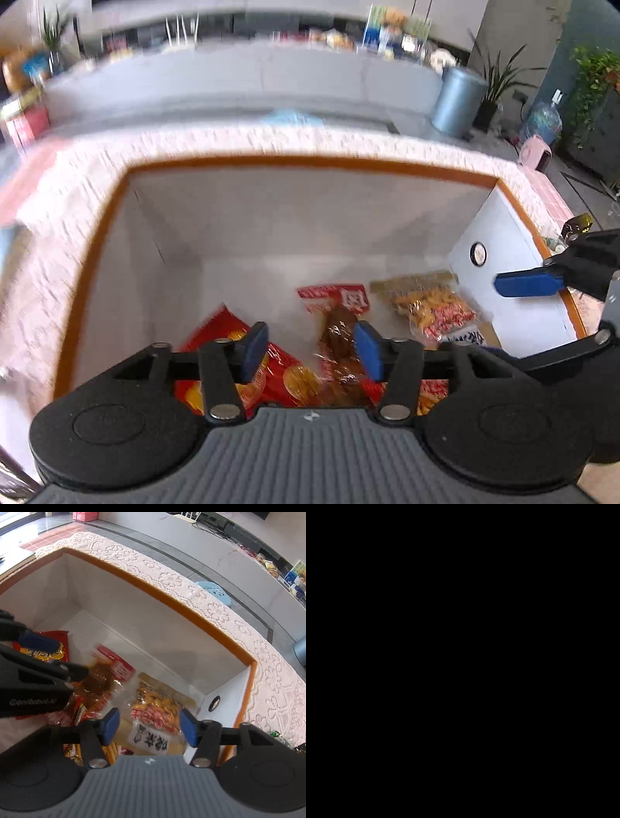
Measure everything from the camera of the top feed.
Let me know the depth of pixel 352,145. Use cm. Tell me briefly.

41.3 cm or so.

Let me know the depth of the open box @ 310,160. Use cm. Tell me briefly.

18.6 cm or so.

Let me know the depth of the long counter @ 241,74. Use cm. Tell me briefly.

127.0 cm or so.

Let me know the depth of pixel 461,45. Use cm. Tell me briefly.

130.7 cm or so.

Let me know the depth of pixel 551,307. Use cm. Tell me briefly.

14.9 cm or so.

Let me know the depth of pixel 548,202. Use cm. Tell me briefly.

43.4 cm or so.

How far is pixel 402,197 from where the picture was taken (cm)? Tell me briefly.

21.9 cm.

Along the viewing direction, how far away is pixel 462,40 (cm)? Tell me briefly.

127.3 cm.

